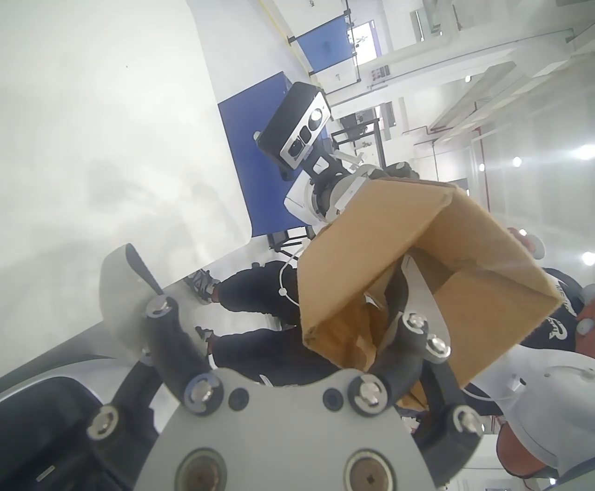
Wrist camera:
- Which is the closer of the two, the point at (442, 350) or the point at (479, 311)?
- The point at (442, 350).
- Which one is less deep in the scene, the point at (454, 104) or the point at (239, 378)?
- The point at (239, 378).
- I need to know which is nearer the camera, the point at (258, 188) or the point at (93, 165).
- The point at (93, 165).
- Need depth of the point at (456, 123) from the camera. Measure in cm.
- 597.4 centimetres.
- dist the point at (258, 188) to the point at (479, 311)? Measure in cm.
- 56.4 centimetres.
- The point at (456, 123) and the point at (93, 165): distance? Measure in cm.
- 826.0 centimetres.
- Please determine how far apart the point at (239, 378) and the point at (454, 104) are. Measure in cm.
- 791.8 centimetres.
